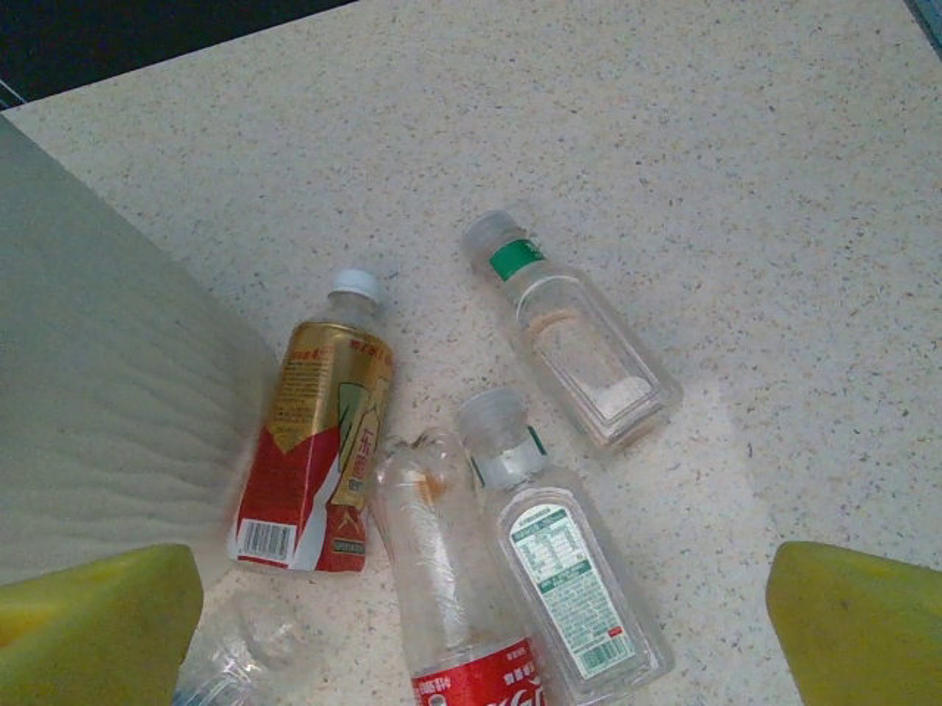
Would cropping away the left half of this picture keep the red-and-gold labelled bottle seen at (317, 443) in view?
no

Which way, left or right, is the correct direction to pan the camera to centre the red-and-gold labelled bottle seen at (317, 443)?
left

